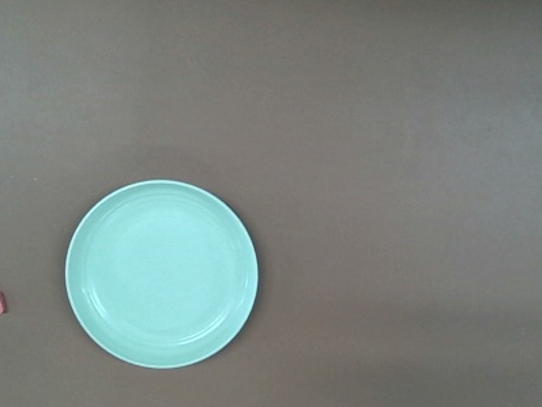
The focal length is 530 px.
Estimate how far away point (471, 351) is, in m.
0.60
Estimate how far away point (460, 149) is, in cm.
57.3
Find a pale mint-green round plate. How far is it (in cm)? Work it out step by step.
Position in the image: (162, 260)
Edge pixels: (95, 207), (230, 342)
Span in the image = √((230 − 95)² + (342 − 207)²) = 191 px
Real span ≈ 20.0 cm
Depth = focal length × real span / span in the image = 530 × 20.0 / 191 = 55.5 cm
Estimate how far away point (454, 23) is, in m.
0.56
